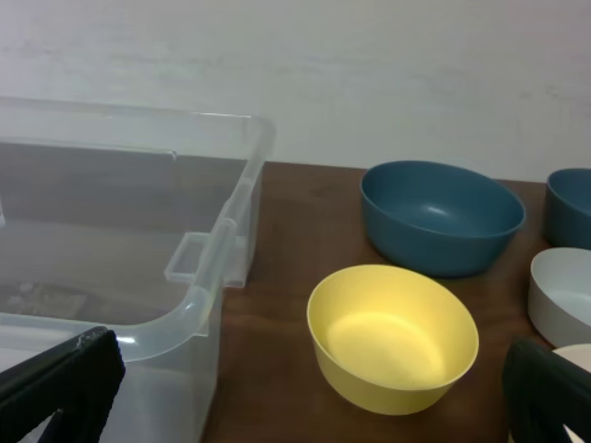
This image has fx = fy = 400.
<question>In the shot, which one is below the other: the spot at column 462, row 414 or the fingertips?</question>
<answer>the spot at column 462, row 414</answer>
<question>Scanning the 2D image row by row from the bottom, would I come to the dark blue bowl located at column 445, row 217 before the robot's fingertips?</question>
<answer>no</answer>
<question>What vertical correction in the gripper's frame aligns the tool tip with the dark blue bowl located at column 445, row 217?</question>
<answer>down 12.8 cm</answer>
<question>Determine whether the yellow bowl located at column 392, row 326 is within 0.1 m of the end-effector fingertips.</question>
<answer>no</answer>
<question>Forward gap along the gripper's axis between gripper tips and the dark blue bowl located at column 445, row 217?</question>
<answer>37.5 cm</answer>
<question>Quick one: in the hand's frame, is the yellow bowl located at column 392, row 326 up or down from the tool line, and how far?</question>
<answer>down 14.6 cm</answer>
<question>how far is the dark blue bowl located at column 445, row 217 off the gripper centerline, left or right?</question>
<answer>right 16.8 cm</answer>
